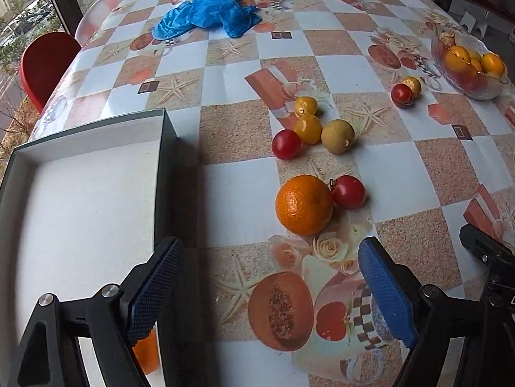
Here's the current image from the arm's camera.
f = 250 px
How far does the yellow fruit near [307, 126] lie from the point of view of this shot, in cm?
around 19.2 centimetres
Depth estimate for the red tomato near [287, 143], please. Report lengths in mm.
around 185 millimetres
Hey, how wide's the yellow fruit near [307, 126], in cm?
around 2.1 centimetres
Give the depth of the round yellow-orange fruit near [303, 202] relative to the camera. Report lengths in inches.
around 5.7 inches
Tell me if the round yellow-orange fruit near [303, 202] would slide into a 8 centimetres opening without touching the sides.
yes
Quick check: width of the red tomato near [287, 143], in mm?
around 22 millimetres
